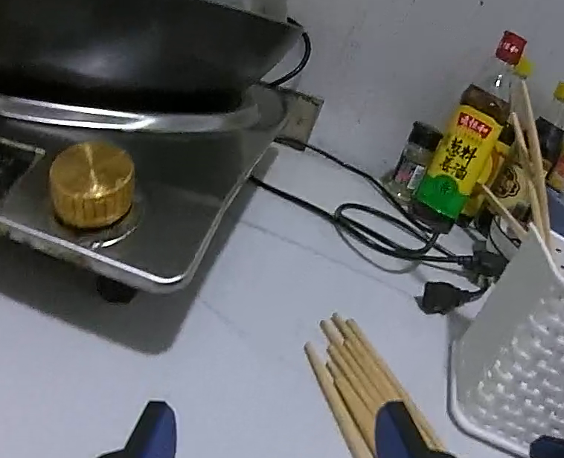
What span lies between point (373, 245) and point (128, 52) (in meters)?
0.28

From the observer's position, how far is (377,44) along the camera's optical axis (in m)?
0.57

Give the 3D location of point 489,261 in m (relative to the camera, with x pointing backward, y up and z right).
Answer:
(-0.429, -0.028, 0.210)

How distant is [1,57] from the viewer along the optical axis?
8.99 inches

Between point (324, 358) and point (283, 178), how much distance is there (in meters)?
0.28

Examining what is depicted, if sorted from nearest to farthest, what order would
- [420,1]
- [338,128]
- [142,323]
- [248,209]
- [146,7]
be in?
[146,7], [142,323], [248,209], [420,1], [338,128]

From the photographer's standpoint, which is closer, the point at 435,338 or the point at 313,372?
the point at 313,372

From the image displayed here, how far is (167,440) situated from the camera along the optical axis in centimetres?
10.1

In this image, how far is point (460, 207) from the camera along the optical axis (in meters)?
0.53

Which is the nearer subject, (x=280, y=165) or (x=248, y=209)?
(x=248, y=209)

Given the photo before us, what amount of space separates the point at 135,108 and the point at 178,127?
0.102 feet

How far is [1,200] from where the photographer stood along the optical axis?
0.19 m

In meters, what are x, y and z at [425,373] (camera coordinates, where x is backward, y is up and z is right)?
(-0.288, -0.096, 0.099)

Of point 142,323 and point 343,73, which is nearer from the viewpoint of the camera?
point 142,323

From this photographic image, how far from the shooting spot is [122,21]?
22.4cm

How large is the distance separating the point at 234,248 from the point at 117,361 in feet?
0.49

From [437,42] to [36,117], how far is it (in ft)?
1.68

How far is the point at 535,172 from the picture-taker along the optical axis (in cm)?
27.0

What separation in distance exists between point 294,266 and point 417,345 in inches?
4.41

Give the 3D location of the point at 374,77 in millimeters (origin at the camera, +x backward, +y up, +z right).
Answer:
(-593, 209, 125)

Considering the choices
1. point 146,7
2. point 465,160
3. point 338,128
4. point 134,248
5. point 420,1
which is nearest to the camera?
point 134,248

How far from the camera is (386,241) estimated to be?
17.20 inches

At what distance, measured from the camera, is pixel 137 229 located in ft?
0.66
